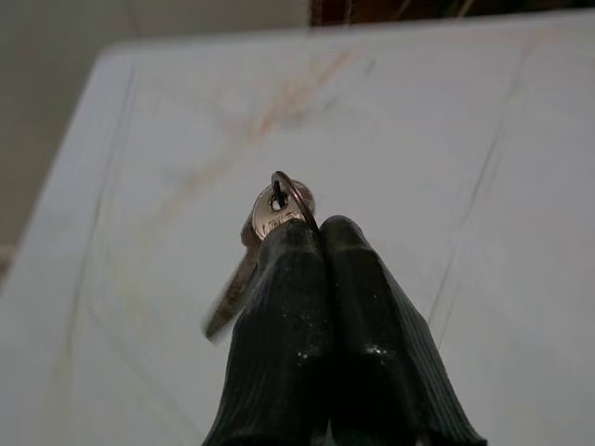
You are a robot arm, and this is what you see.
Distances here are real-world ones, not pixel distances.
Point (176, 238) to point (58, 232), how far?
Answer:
~2.1 in.
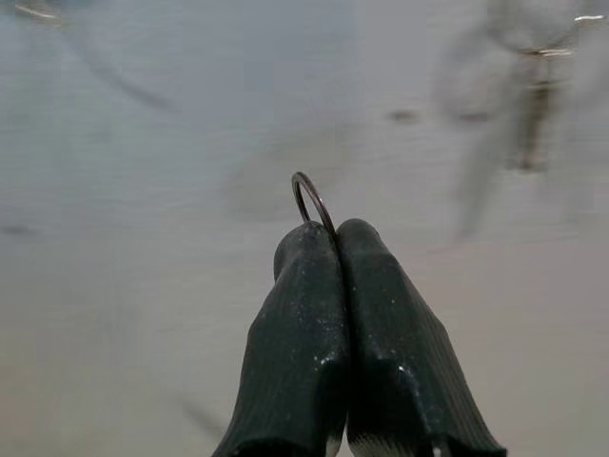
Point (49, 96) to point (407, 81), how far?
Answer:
~6.4 in.
